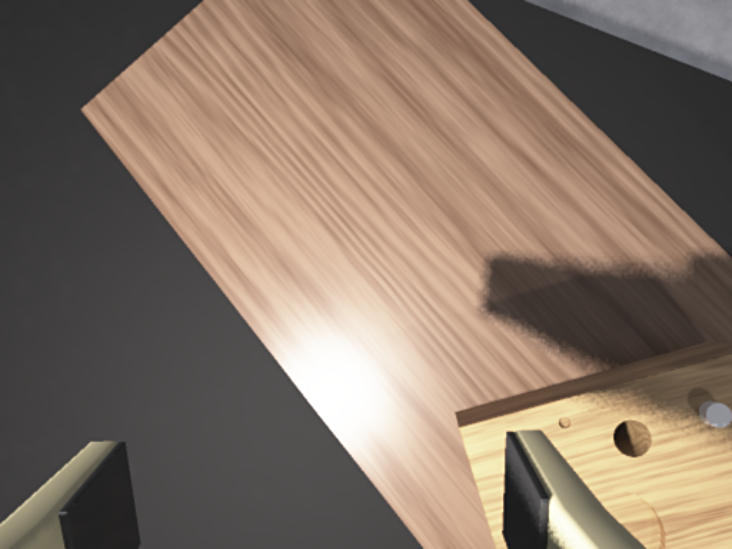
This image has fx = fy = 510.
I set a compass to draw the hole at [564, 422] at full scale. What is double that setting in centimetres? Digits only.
0.6
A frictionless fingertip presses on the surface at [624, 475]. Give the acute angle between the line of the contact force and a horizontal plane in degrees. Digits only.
90
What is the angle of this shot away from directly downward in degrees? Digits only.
10
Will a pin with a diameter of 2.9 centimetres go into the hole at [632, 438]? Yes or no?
no
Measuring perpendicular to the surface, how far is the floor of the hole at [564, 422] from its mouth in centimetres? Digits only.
0.3
